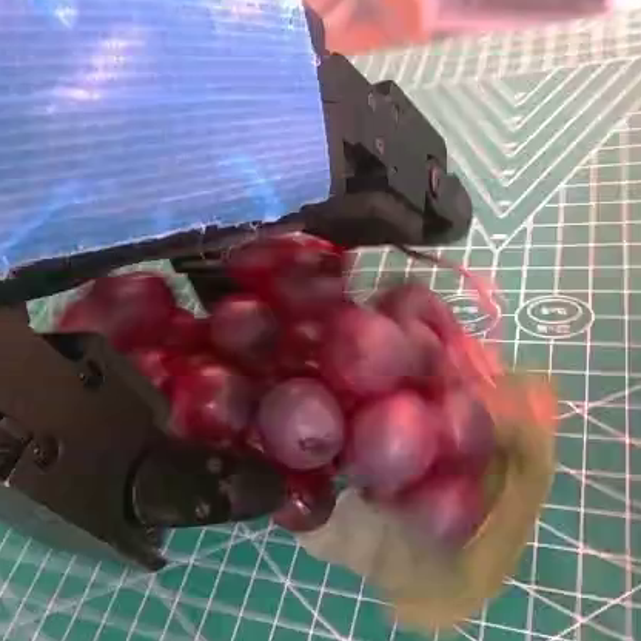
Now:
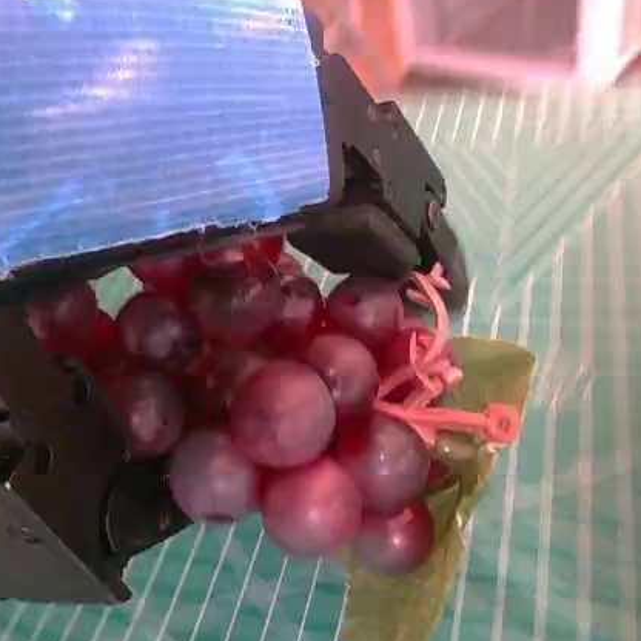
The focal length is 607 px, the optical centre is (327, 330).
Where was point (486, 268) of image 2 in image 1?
[491, 194]
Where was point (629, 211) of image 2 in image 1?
[637, 133]
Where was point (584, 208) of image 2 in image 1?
[591, 133]
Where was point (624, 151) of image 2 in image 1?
[634, 75]
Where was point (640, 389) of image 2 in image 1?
out of view
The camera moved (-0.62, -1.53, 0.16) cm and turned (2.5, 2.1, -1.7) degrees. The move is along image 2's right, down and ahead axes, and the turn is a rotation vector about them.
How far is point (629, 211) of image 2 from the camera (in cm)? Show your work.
In image 1: (637, 133)
Lens distortion: small
Corrected for the turn = (637, 133) rotated by (-2.5, -2.1, 1.7) degrees = (611, 174)
Shift in y = 174 - 211 = -37 px
Pixels from centre = 174 - 330 = -156 px
Depth = (focal length * move down - pixels from centre * move ahead) / shift = (607 * (-1.53) - (-156) * 0.16) / (-37) = (-928.71 - (-24.96)) / (-37) = -903.75 / (-37) = 24.4 cm
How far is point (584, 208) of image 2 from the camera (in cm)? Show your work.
In image 1: (591, 133)
Lens distortion: small
Corrected for the turn = (591, 133) rotated by (-2.5, -2.1, 1.7) degrees = (567, 172)
Shift in y = 172 - 208 = -36 px
Pixels from centre = 172 - 330 = -158 px
Depth = (focal length * move down - pixels from centre * move ahead) / shift = (607 * (-1.53) - (-158) * 0.16) / (-36) = (-928.71 - (-25.28)) / (-36) = -903.43 / (-36) = 25.1 cm
